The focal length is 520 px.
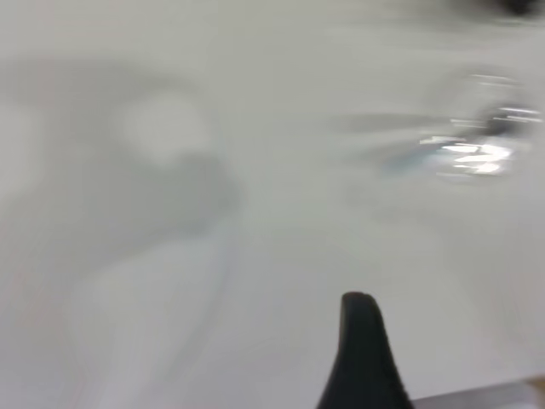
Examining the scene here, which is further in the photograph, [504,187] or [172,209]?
[504,187]

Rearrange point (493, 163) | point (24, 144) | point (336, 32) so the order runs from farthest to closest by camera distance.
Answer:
point (493, 163) > point (336, 32) > point (24, 144)

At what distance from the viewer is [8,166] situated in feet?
1.12

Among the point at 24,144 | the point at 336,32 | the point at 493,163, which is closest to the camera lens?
the point at 24,144

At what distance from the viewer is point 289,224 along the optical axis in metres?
0.40

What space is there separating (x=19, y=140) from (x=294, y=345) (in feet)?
0.81

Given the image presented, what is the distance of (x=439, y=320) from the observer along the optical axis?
0.45 m

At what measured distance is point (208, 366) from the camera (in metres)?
0.40

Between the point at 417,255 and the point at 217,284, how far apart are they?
0.17 m

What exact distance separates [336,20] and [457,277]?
0.23 metres

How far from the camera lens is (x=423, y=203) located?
42.3 centimetres

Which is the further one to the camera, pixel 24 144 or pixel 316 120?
pixel 316 120

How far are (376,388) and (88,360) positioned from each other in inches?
13.09

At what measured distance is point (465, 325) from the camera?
0.46 meters

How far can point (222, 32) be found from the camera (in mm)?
362

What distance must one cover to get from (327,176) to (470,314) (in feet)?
0.60

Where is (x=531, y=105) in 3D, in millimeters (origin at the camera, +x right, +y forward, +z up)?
(207, 431, 86)

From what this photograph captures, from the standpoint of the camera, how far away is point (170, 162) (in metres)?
0.37

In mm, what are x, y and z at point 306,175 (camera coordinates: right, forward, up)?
(21, 394, 27)

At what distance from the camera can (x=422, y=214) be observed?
425mm

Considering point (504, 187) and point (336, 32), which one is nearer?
point (336, 32)

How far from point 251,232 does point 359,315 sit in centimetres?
28.2

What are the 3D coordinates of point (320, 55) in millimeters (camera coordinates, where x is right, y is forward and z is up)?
(31, 382, 113)
